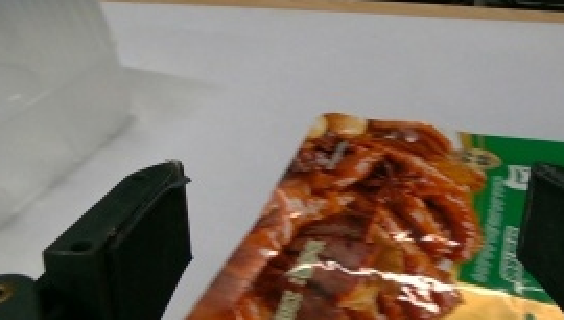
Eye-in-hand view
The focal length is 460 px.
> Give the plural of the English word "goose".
Geese.
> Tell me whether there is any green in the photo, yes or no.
Yes, there is.
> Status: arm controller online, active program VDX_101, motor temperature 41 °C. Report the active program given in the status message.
The active program is VDX_101.
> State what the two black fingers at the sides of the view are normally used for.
They are normally used for gripping and holding objects.
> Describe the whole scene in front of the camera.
A glossy food packet with a picture of saucy reddish-brown food and a green section lies on a white surface between two black gripper fingers. A translucent plastic object, which looks like a container, stands at the upper left. A light brown edge runs along the top of the view.
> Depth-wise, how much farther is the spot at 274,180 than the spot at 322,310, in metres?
About 0.078 meters further away.
